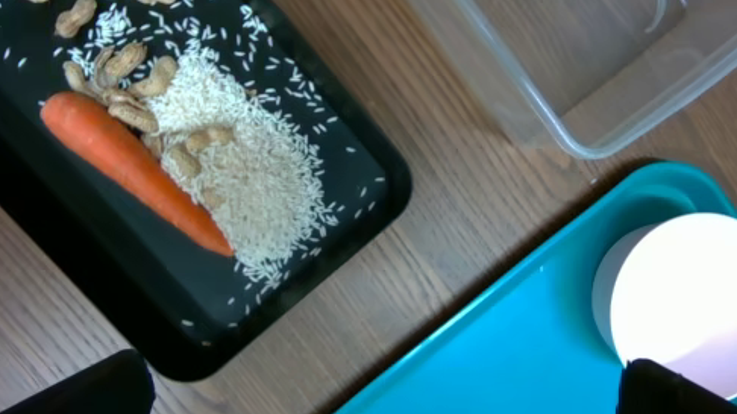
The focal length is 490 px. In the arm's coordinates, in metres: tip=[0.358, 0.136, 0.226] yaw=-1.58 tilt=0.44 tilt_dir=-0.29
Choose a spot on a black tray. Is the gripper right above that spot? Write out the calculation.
Black tray: at (147, 284)
Where the gripper would land: (340, 244)
Offset right in the picture ≈ -0.121 m
Offset up in the picture ≈ -0.025 m
Picture right, in the arm's axes = (cos(yaw), sin(yaw)) = (cos(-1.58), sin(-1.58)) = (-0.009, -1.000)
Picture up, in the arm's axes = (-sin(yaw), cos(yaw)) = (1.000, -0.009)
Move = offset right × picture right + offset up × picture up = -0.121 × (-0.009, -1.000) + (-0.025) × (1.000, -0.009) = (-0.024, 0.121) m
Goal = tip + move = (0.358, 0.136) + (-0.024, 0.121) = (0.334, 0.257) m
Distance to move = √((-0.024)² + 0.121²) = 0.123 m
Lined up (within 0.02 m)? 0.123 ≥ 0.02, so no
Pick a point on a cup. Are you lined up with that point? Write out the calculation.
Cup: at (690, 294)
Where the gripper would land: (340, 244)
Offset right in the picture ≈ 0.237 m
Offset up in the picture ≈ -0.034 m
Picture right, in the arm's axes = (cos(yaw), sin(yaw)) = (cos(-1.58), sin(-1.58)) = (-0.009, -1.000)
Picture up, in the arm's axes = (-sin(yaw), cos(yaw)) = (1.000, -0.009)
Move = offset right × picture right + offset up × picture up = 0.237 × (-0.009, -1.000) + (-0.034) × (1.000, -0.009) = (-0.036, -0.237) m
Goal = tip + move = (0.358, 0.136) + (-0.036, -0.237) = (0.322, -0.101) m
Distance to move = √((-0.036)² + (-0.237)²) = 0.240 m
Lined up (within 0.02 m)? 0.240 ≥ 0.02, so no
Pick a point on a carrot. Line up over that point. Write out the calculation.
Carrot: at (90, 132)
Where the gripper would land: (340, 244)
Offset right in the picture ≈ -0.144 m
Offset up in the picture ≈ 0.068 m
Picture right, in the arm's axes = (cos(yaw), sin(yaw)) = (cos(-1.58), sin(-1.58)) = (-0.009, -1.000)
Picture up, in the arm's axes = (-sin(yaw), cos(yaw)) = (1.000, -0.009)
Move = offset right × picture right + offset up × picture up = -0.144 × (-0.009, -1.000) + 0.068 × (1.000, -0.009) = (0.069, 0.143) m
Goal = tip + move = (0.358, 0.136) + (0.069, 0.143) = (0.427, 0.279) m
Distance to move = √(0.069² + 0.143²) = 0.159 m
Lined up before moving (within 0.02 m)? 0.159 ≥ 0.02, so no
